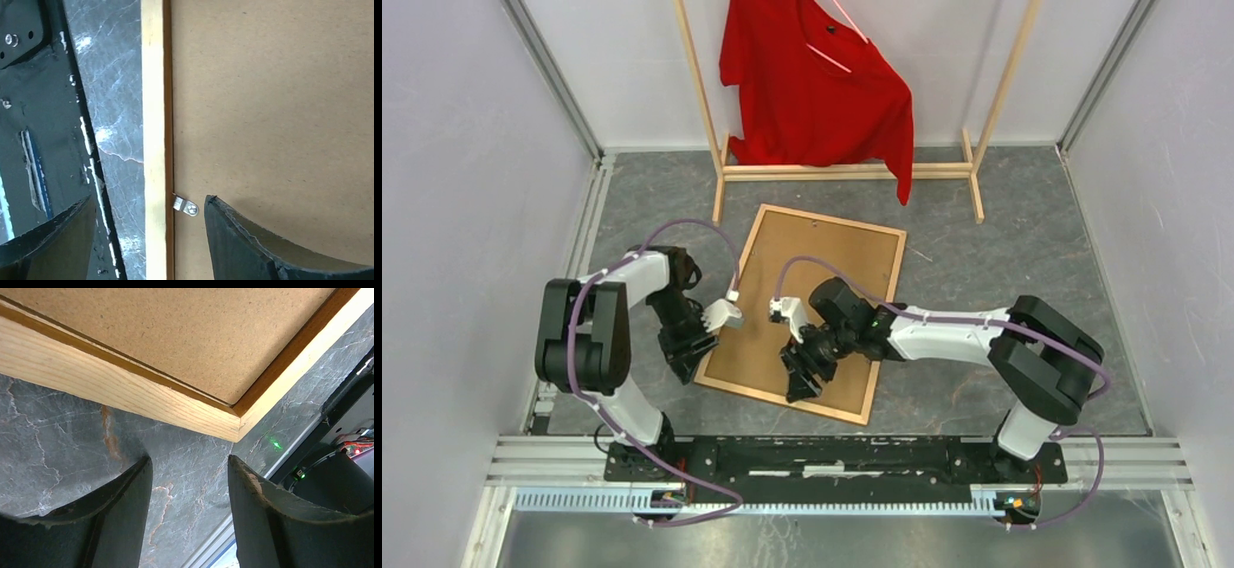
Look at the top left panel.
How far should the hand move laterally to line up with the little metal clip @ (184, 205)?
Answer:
right: 0.9 inches
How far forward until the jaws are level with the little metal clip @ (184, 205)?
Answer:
0.8 inches
